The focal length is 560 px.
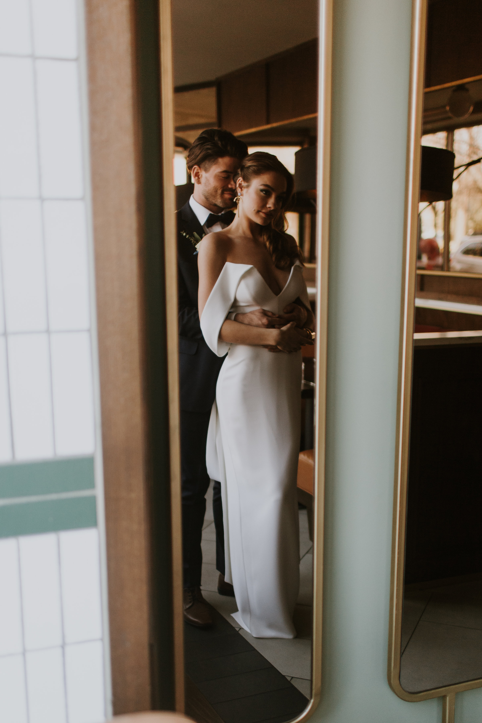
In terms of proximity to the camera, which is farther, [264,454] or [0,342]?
[264,454]

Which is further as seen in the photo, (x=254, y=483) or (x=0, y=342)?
(x=254, y=483)

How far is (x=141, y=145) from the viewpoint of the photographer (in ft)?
3.24

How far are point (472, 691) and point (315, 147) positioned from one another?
135 centimetres

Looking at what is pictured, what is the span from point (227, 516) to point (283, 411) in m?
0.25

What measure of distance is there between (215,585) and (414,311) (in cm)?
73

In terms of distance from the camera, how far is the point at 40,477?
103 cm

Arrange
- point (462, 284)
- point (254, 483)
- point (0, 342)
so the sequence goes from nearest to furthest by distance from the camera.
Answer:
point (0, 342) < point (254, 483) < point (462, 284)

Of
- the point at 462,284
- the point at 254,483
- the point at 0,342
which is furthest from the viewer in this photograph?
the point at 462,284

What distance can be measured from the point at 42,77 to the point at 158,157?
0.75ft

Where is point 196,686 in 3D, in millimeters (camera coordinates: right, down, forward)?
(-92, 674, 1163)

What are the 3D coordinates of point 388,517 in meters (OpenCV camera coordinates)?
(0.34, 0.36, 1.28)

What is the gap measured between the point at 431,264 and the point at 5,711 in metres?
1.32

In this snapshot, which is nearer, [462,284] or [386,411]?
[386,411]

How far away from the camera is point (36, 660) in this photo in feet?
3.55

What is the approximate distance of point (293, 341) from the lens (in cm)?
118

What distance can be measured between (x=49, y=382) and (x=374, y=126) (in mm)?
832

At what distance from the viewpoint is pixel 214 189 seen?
1.10 metres

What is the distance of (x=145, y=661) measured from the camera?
1.08 metres

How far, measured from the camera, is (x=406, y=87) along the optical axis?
117cm

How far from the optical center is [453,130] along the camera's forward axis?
4.29 feet

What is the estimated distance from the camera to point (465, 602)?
1.43 meters

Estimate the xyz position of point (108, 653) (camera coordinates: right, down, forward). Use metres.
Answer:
(-0.26, 0.57, 1.10)
